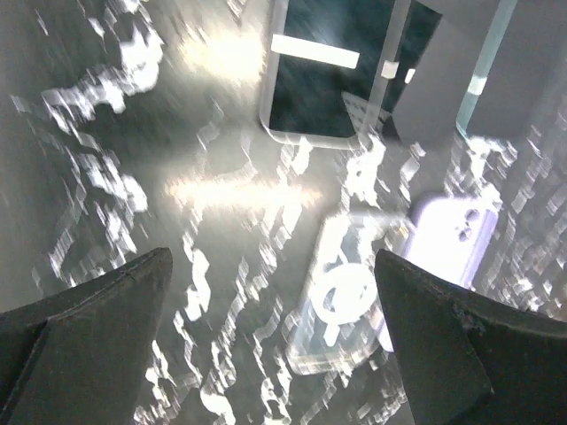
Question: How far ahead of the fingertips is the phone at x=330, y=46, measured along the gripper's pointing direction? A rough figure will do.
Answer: 12 cm

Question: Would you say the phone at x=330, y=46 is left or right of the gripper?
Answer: Right

